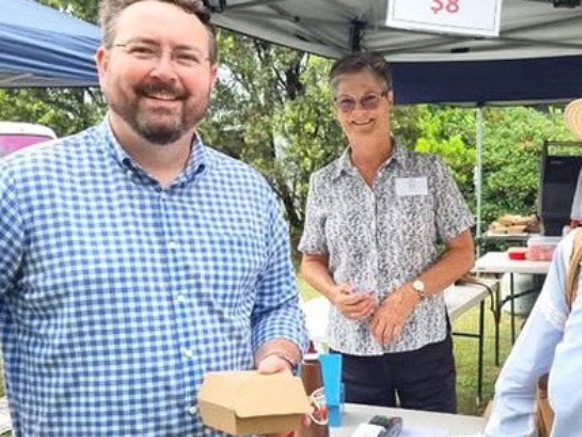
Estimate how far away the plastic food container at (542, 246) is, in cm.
546.9
